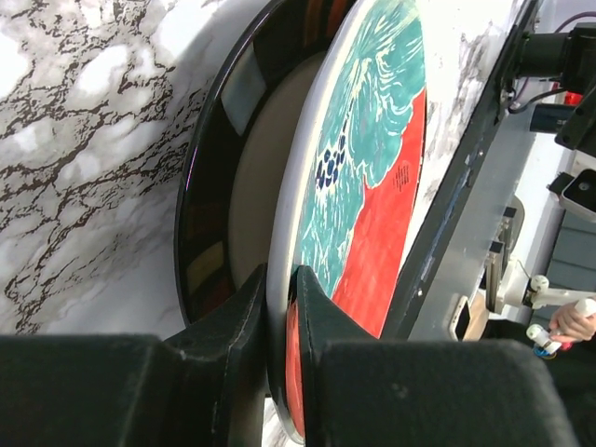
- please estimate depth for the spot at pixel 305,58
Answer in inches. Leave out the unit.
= 5.9
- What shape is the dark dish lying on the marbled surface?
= It is round, with a raised rim.
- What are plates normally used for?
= Serving or holding food.
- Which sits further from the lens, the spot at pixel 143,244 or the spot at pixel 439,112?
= spot at pixel 439,112
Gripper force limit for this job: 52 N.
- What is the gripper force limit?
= 52 N
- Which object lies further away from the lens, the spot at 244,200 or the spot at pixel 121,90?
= spot at 244,200
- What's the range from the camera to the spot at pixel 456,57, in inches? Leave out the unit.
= 14.5
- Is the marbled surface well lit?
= Yes, it's brightly lit.
